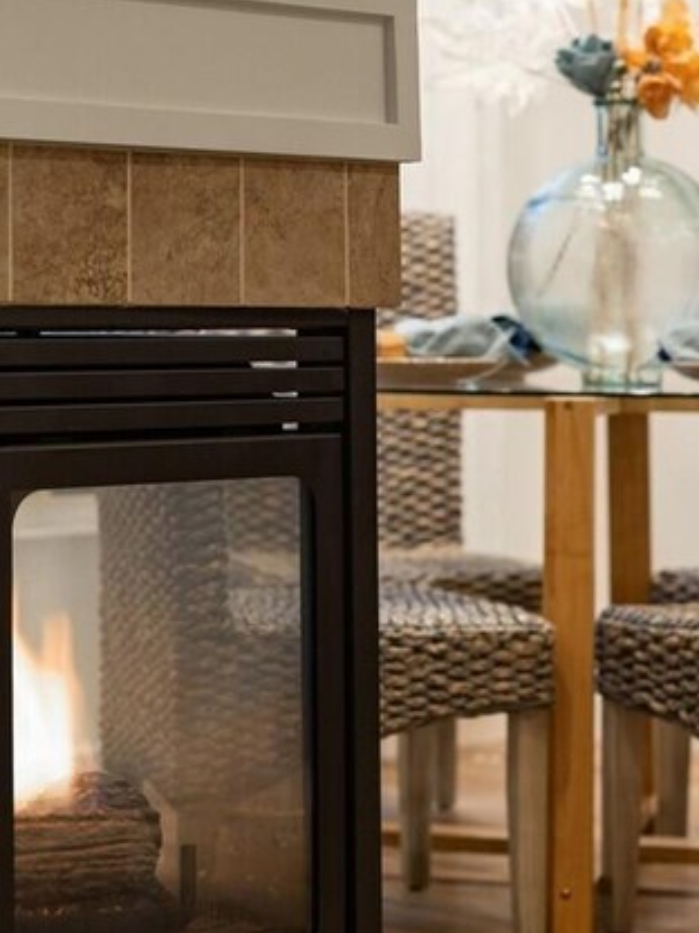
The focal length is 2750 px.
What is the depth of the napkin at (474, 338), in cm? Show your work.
Endpoints: (393, 335), (532, 338)
Real span ≈ 19.9 cm
Span in pixels = sqrt((532 - 393)^2 + (338 - 335)^2) = 139 px
Depth = focal length * real span / span in pixels = 2750 * 19.9 / 139 = 393.7 cm
